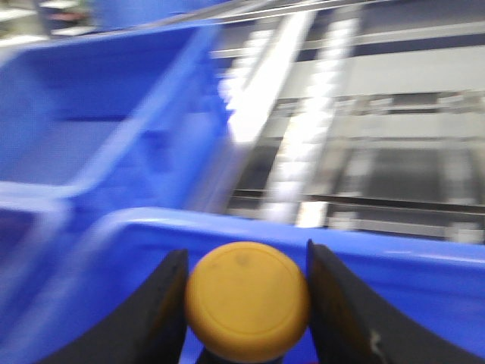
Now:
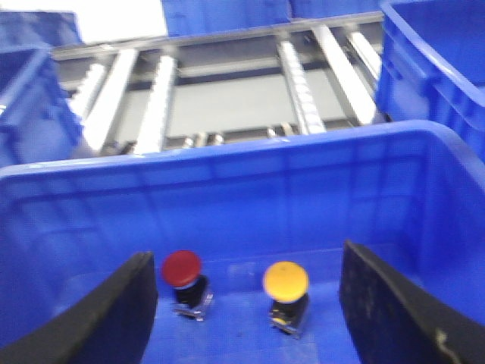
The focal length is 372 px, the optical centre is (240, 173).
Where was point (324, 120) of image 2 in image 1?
out of view
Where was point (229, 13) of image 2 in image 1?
out of view
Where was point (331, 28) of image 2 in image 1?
out of view
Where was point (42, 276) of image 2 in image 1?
hidden
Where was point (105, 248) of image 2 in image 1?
hidden
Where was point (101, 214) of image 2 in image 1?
hidden
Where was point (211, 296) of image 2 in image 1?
out of view
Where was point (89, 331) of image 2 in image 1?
on the gripper
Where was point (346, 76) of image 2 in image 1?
out of view
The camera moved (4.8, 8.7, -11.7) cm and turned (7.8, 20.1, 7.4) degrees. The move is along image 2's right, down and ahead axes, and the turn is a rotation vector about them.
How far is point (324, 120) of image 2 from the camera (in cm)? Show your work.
Same point in image 1: out of view, so can't triangulate
Estimated depth ≈ 69.4 cm
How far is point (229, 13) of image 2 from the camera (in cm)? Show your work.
Same point in image 1: out of view, so can't triangulate
Estimated depth ≈ 130.4 cm
